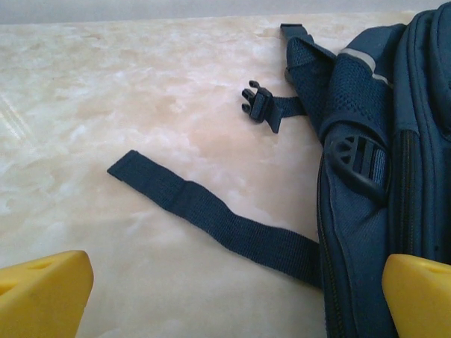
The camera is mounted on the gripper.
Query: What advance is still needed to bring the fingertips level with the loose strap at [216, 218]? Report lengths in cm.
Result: 7.5 centimetres
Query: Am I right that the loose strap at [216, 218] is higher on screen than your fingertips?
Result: Yes
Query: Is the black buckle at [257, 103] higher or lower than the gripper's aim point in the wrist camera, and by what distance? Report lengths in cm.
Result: Up: 1.0 centimetres
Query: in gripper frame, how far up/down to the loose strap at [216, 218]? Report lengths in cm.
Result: Down: 3.7 centimetres
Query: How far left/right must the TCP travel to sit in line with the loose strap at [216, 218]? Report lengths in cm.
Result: Left: 1.2 centimetres
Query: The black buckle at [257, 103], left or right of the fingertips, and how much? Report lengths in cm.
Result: Right: 1.7 centimetres
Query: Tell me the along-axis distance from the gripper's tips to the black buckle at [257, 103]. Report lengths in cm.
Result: 16.4 centimetres
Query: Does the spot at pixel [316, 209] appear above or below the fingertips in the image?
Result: Above
